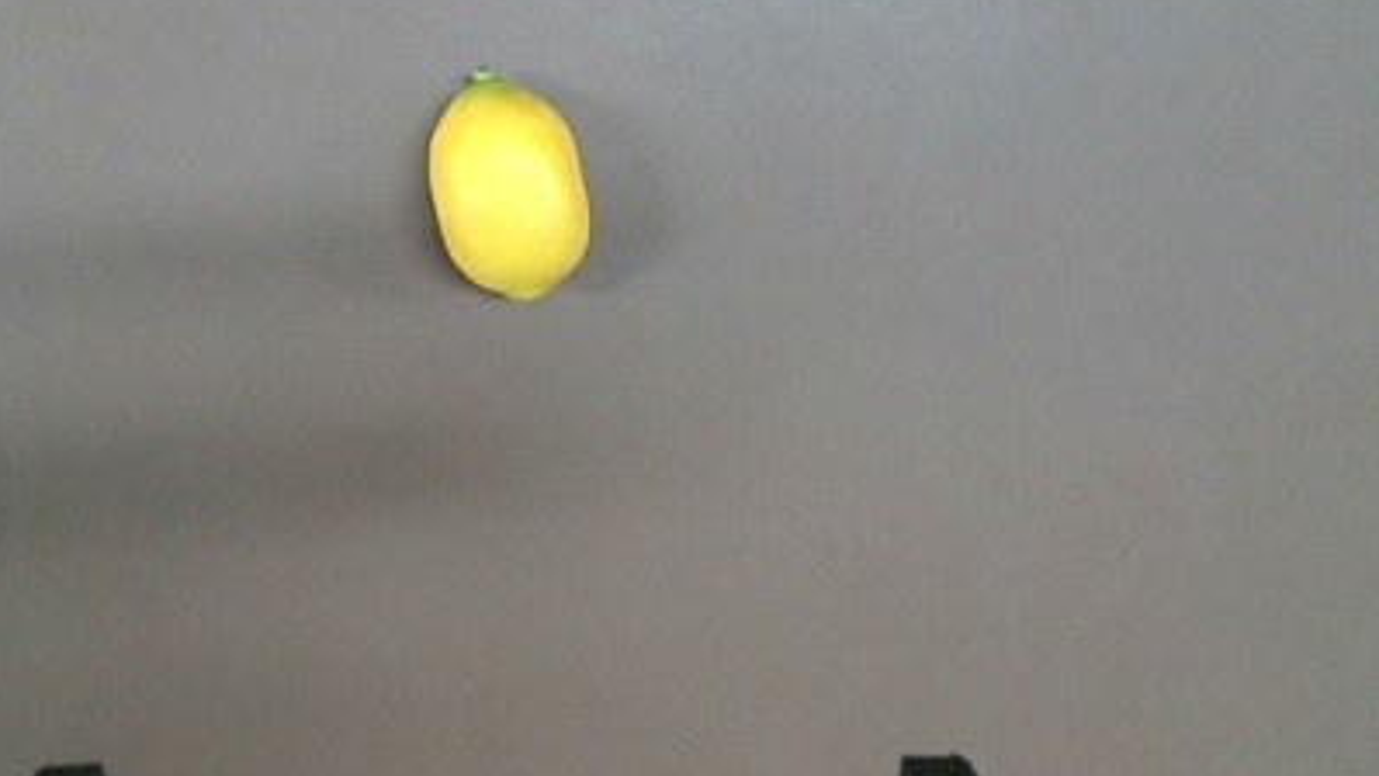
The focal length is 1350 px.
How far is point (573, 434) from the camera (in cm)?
58.6
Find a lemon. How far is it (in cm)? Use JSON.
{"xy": [507, 181], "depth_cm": 50.7}
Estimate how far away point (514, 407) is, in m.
0.583
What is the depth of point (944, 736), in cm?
61.4
